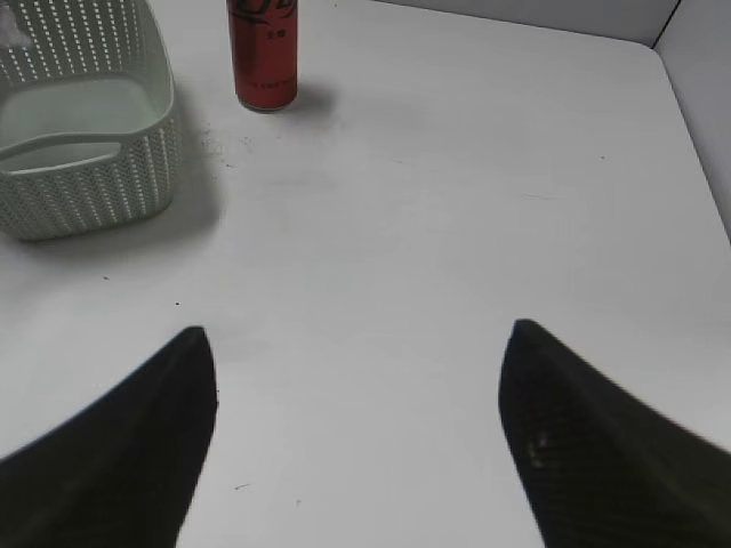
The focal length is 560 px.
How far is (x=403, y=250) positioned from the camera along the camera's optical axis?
40.4 centimetres

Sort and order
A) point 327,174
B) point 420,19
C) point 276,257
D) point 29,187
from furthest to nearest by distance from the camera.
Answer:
point 420,19
point 327,174
point 276,257
point 29,187

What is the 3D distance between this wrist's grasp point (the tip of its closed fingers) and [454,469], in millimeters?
220

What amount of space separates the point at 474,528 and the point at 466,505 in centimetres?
1.1

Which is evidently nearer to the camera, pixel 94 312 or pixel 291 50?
pixel 94 312

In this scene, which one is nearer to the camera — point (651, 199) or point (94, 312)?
point (94, 312)

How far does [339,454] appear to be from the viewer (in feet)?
1.042

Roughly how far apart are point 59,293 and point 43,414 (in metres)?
0.084

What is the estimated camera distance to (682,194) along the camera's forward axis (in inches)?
17.53

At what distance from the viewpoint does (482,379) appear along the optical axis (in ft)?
1.127

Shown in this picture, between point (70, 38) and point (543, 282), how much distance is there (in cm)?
44.3

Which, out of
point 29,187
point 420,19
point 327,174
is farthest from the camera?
point 420,19

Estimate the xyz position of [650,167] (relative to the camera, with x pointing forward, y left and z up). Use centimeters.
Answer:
(46.5, -23.2, 7.1)

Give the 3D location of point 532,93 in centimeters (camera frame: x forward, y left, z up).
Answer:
(52.5, -15.4, 15.0)

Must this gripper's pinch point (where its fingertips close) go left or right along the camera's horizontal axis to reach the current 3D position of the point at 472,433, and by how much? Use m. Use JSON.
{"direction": "right", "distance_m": 0.061}

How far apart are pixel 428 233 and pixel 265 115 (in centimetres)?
19.1

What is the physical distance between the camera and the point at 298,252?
0.401 metres

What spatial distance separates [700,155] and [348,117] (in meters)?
0.305

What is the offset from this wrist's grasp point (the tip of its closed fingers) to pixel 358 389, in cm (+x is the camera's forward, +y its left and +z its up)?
(21.8, 0.5, -5.7)

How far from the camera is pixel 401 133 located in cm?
48.5

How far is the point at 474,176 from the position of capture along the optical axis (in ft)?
1.489

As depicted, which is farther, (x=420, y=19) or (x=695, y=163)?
(x=420, y=19)

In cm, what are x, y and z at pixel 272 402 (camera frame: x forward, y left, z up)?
(33.5, 5.7, -8.9)

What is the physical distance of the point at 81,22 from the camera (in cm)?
47.9

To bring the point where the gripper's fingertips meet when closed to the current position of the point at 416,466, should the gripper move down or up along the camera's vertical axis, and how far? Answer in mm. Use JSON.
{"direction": "down", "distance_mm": 94}

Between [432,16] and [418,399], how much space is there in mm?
438

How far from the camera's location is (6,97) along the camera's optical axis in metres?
0.493
